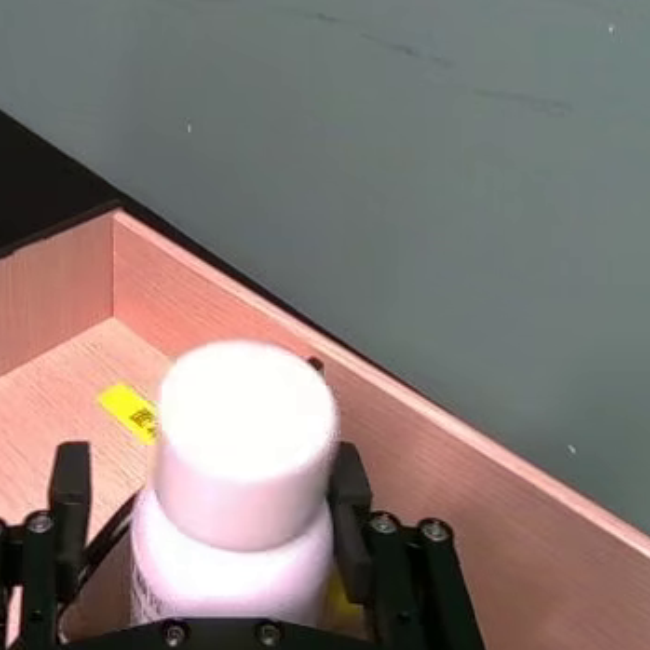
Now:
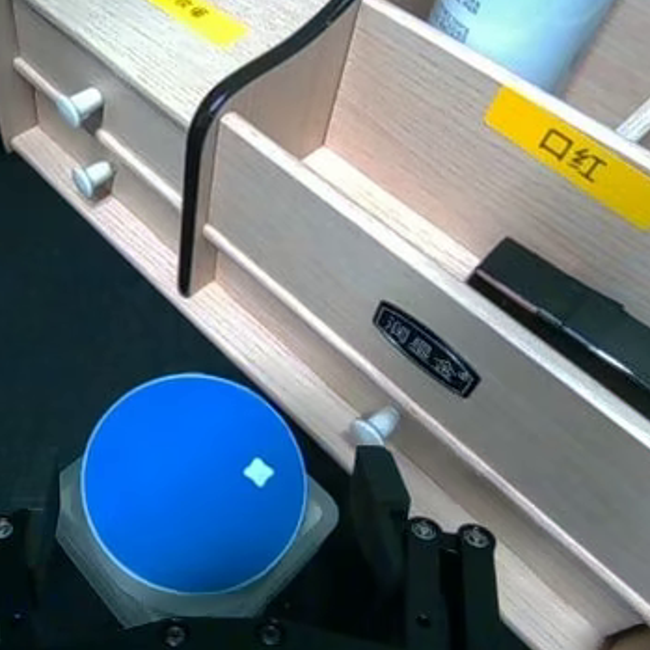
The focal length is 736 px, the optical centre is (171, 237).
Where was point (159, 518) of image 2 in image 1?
out of view
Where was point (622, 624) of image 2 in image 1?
out of view
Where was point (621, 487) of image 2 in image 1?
out of view
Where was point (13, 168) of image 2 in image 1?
out of view
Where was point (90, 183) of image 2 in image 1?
out of view
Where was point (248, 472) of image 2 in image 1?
out of view
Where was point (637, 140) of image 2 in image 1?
out of view
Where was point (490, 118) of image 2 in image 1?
out of view
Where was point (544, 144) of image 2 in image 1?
out of view
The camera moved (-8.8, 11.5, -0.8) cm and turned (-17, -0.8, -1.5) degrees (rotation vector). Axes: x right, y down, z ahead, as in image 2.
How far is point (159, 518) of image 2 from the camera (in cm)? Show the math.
Match in image 1: out of view, so can't triangulate
Estimated depth ≈ 16.8 cm
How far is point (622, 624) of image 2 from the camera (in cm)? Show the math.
Match in image 1: out of view, so can't triangulate
Estimated depth ≈ 18.7 cm
